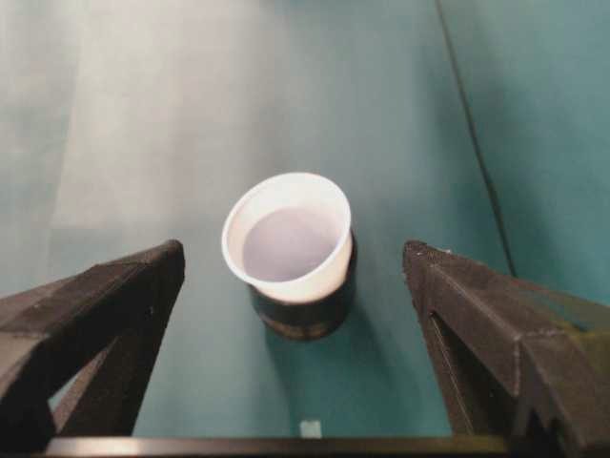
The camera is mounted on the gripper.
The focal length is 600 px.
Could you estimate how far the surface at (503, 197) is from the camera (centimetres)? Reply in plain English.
The camera is separated from the surface at (503, 197) by 46 cm.
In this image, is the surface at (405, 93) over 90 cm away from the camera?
No.
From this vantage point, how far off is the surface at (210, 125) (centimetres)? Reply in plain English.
The camera is separated from the surface at (210, 125) by 51 cm.
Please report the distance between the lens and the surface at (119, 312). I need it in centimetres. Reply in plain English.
Relative to the camera, the surface at (119, 312) sits at a depth of 9 cm.
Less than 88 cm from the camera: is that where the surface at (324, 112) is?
Yes.
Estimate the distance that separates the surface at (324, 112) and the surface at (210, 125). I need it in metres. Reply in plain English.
The Euclidean distance from the surface at (324, 112) to the surface at (210, 125) measures 0.10 m.
